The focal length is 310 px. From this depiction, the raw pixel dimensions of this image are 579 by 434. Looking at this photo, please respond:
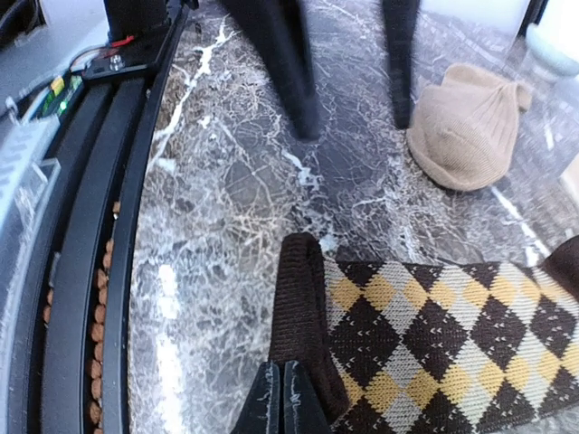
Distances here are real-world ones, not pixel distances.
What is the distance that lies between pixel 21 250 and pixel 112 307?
0.209ft

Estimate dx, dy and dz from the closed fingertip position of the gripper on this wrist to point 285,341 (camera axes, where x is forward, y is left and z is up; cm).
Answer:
(0.8, -0.1, 0.9)

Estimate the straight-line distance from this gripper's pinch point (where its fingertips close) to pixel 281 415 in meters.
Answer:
0.024

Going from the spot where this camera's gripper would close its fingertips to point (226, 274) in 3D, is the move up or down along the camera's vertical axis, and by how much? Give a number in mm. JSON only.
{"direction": "up", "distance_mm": 29}

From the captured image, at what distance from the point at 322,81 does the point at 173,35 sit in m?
0.169

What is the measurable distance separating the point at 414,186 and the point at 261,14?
121 mm

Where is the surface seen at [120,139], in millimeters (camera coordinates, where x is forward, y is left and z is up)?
(170, 99, 48)

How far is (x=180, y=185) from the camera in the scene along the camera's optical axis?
15.0cm

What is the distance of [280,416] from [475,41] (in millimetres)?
517

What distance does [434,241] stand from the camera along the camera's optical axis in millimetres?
137

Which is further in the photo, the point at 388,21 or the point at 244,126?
the point at 244,126

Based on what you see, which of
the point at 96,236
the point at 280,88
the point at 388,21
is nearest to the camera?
the point at 388,21

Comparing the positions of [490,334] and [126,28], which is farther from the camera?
[126,28]

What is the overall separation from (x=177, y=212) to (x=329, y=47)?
222mm

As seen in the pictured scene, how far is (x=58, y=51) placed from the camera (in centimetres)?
26.9

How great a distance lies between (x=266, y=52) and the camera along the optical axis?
8.3 centimetres

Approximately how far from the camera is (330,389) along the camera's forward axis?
91 millimetres

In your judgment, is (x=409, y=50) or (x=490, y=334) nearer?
(x=409, y=50)

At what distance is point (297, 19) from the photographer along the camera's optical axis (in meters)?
0.105

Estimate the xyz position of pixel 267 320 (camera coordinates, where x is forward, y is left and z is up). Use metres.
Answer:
(0.113, 0.005, -0.039)

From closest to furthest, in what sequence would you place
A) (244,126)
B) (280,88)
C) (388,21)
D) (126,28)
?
(388,21)
(280,88)
(244,126)
(126,28)

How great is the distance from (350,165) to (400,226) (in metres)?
0.044

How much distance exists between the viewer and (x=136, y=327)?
10.7 centimetres

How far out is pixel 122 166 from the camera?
0.536ft

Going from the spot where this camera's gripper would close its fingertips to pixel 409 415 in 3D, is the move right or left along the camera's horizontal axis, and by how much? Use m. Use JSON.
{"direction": "right", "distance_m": 0.044}

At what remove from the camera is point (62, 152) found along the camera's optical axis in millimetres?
163

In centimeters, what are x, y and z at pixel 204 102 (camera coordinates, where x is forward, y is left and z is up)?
(19.5, 5.1, 7.8)
